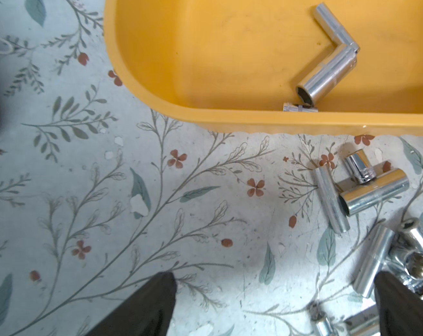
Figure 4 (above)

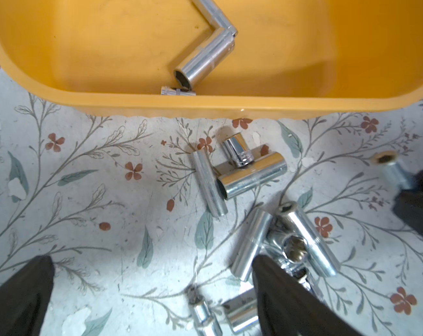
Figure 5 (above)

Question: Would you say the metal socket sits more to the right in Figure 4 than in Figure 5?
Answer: yes

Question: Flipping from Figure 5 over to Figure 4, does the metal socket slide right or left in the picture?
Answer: right

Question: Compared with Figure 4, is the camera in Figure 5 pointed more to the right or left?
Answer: right

